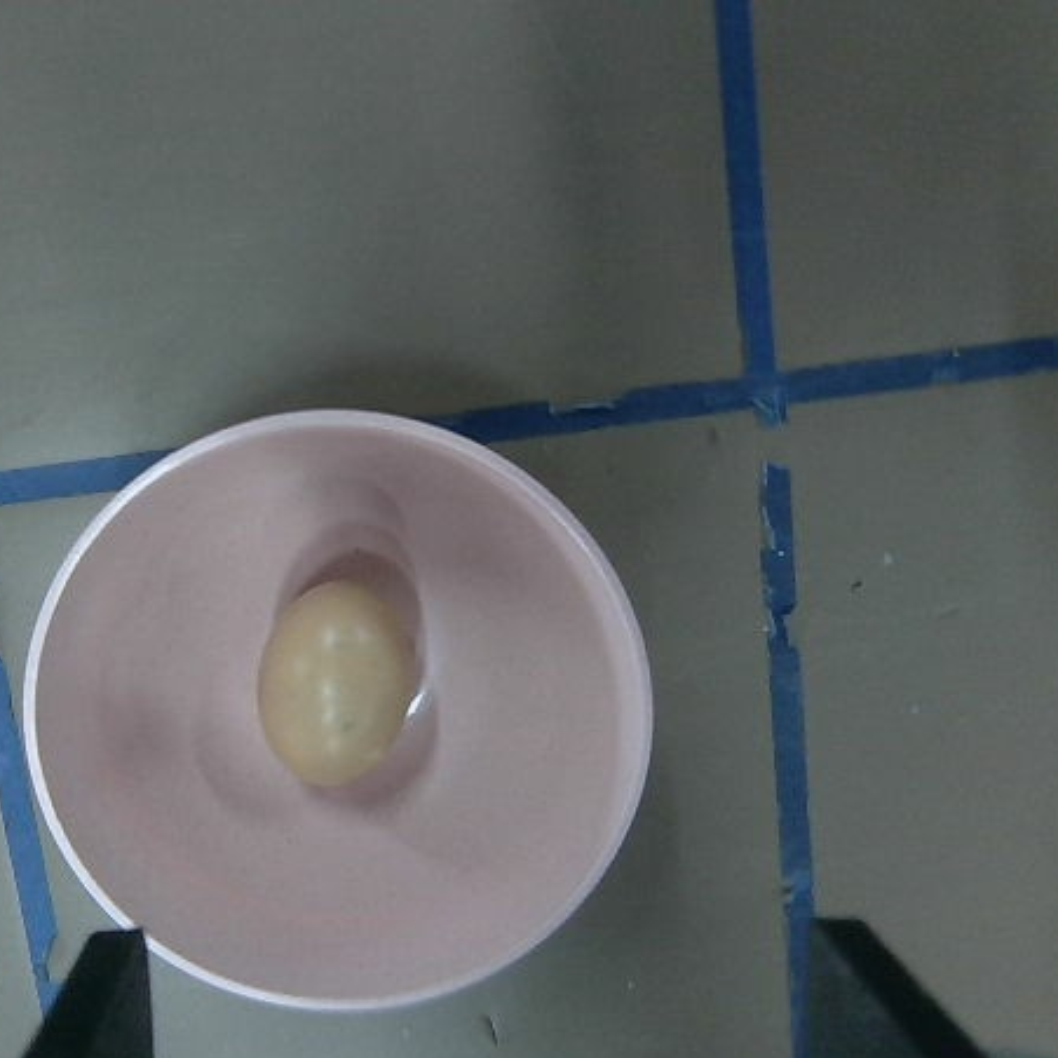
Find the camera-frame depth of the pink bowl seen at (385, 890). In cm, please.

30.3 cm

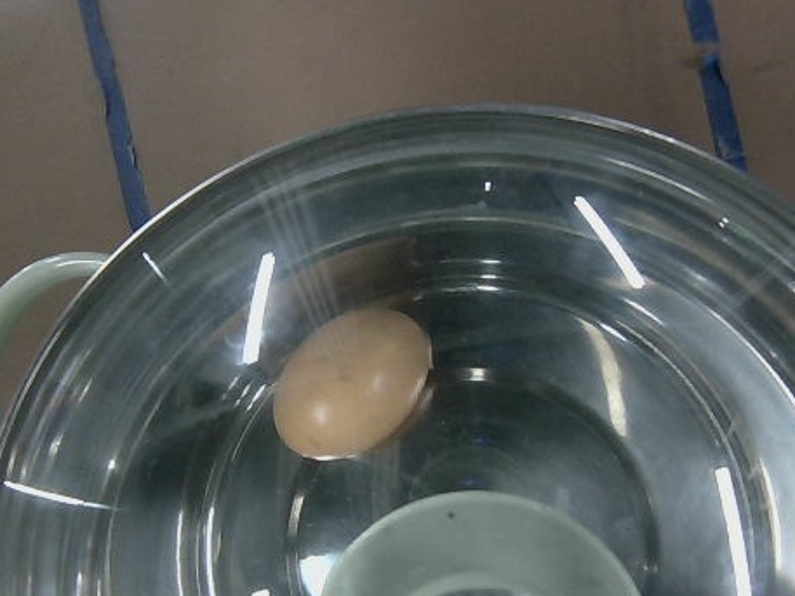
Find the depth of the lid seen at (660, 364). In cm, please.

24.5 cm

